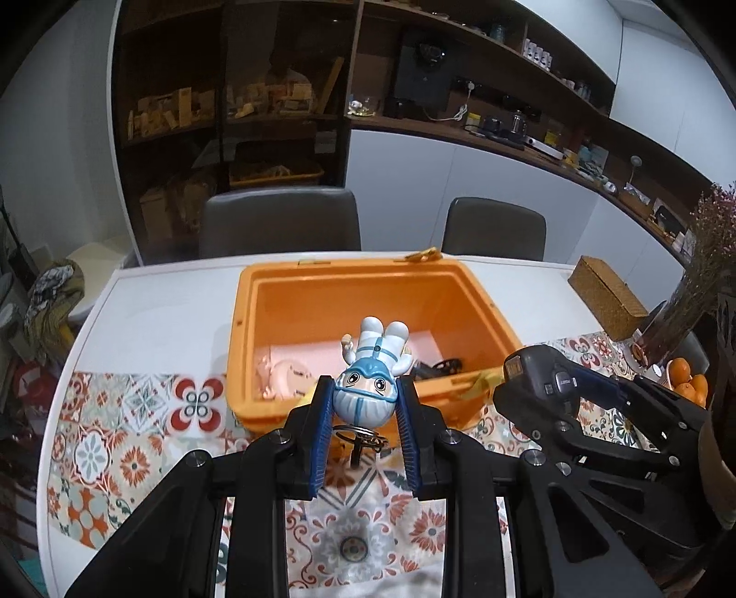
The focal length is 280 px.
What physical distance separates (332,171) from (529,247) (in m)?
0.73

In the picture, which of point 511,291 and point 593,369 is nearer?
point 593,369

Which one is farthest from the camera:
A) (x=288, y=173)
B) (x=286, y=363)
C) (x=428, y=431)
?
(x=288, y=173)

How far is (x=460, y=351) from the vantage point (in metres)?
0.38

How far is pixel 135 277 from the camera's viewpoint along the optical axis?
0.48 meters

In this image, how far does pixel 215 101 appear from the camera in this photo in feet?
2.03

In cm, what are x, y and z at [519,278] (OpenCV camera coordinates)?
(40.3, -9.0, 65.5)

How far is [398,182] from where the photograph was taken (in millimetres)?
913

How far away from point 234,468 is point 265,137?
145.0cm

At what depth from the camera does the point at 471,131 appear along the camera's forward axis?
1.09 meters

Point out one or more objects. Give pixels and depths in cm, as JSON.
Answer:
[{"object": "open orange box", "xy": [359, 271], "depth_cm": 34.7}]

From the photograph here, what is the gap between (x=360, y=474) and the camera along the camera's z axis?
0.969ft

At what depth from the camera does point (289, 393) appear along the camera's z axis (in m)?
0.29

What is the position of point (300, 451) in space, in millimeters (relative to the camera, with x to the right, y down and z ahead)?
(-19, 41, 75)

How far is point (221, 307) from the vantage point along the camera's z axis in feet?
1.50

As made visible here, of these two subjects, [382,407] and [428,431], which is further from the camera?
[382,407]

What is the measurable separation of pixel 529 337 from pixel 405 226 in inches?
27.16

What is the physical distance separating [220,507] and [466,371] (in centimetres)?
35.1
